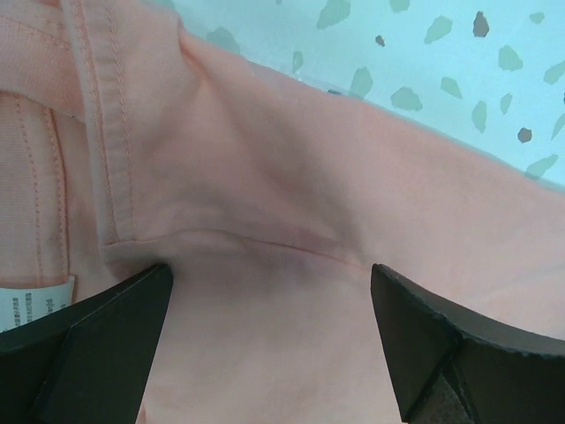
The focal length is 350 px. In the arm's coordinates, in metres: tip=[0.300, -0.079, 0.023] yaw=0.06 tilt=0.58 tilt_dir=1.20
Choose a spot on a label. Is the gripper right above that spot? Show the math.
Label: at (31, 305)
Going straight down, the gripper lands at: (263, 260)
Error right in the picture: about -0.092 m
Error up in the picture: about -0.004 m
Picture right, in the arm's axes = (cos(yaw), sin(yaw)) = (cos(0.06), sin(0.06)) = (0.998, 0.060)
Picture up, in the arm's axes = (-sin(yaw), cos(yaw)) = (-0.060, 0.998)
Move = error right * picture right + error up * picture up = -0.092 * (0.998, 0.060) + (-0.004) * (-0.060, 0.998) = (-0.092, -0.010) m
Goal = tip + move = (0.300, -0.079) + (-0.092, -0.010) = (0.208, -0.089) m
Length of the move = sqrt((-0.092)^2 + (-0.010)^2) = 0.093 m
Lined up (within 0.02 m)? 0.093 >= 0.02, so no
